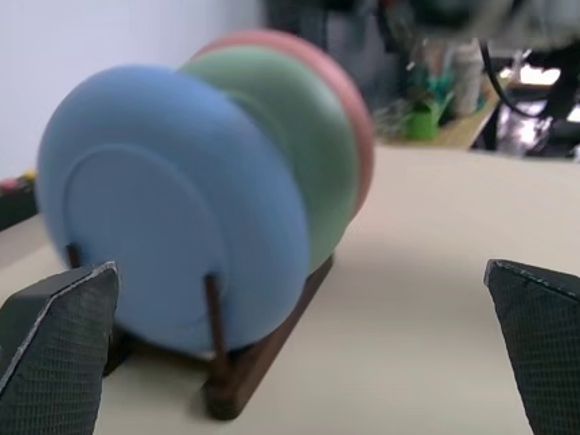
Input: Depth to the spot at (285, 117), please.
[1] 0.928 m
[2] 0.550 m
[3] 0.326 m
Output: 3
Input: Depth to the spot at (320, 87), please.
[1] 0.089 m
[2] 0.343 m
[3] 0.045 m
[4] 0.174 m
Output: 2
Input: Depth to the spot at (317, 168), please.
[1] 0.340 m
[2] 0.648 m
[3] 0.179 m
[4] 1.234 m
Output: 1
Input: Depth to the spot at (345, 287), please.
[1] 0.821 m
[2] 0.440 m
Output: 2
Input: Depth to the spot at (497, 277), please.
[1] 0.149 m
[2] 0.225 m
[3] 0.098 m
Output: 3
